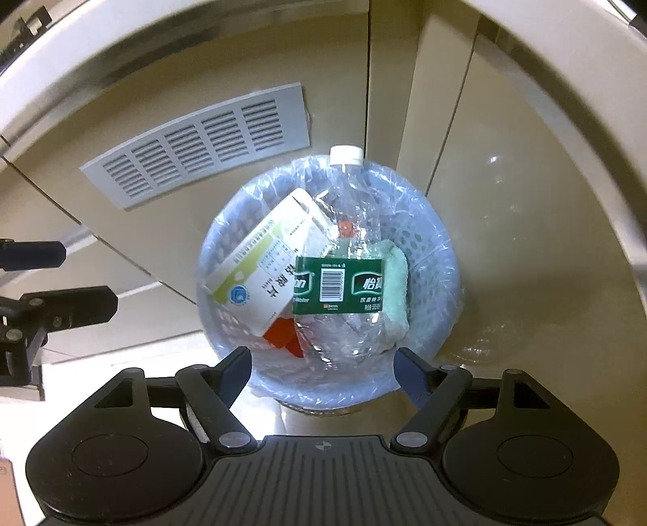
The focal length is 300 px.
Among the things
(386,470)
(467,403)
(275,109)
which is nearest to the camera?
(386,470)

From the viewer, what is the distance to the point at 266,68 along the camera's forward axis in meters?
0.196

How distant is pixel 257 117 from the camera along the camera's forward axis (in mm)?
239

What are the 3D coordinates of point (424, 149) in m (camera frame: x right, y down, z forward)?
(0.095, -0.114, 0.239)

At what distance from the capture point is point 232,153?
0.270m

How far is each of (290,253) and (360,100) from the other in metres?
0.159

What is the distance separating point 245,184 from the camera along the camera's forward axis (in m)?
0.287

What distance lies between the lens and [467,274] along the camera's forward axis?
22.7cm

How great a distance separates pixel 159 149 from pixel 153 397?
245 millimetres

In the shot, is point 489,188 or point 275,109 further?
point 275,109

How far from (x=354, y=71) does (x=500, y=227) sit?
0.576 feet

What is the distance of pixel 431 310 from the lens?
215mm

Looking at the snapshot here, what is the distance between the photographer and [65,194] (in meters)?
0.229

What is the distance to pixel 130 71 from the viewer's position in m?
0.155

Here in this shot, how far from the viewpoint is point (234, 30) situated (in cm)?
15.6

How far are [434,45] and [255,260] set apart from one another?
0.725 feet

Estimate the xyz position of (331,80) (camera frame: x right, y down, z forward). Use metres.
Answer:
(0.012, -0.170, 0.220)

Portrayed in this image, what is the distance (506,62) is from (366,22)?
12.6 cm

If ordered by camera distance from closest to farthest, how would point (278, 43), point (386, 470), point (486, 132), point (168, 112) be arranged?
1. point (386, 470)
2. point (486, 132)
3. point (278, 43)
4. point (168, 112)

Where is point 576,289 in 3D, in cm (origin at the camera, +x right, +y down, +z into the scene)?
(12.7, 0.6, 10.8)

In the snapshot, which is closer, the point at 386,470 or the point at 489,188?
the point at 386,470

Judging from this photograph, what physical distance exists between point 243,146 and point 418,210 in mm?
174
